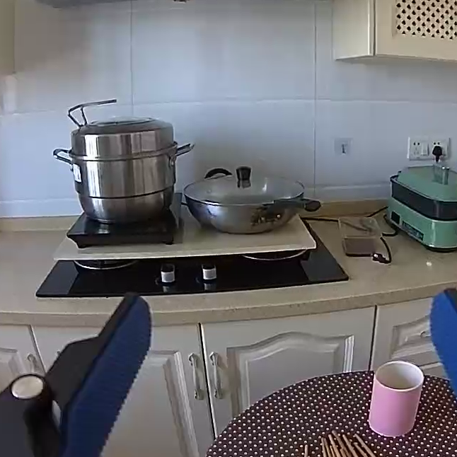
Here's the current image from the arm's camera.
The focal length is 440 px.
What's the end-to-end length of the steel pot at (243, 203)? around 11.8 inches
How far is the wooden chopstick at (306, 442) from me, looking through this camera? around 24.3 inches
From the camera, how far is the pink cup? around 25.8 inches
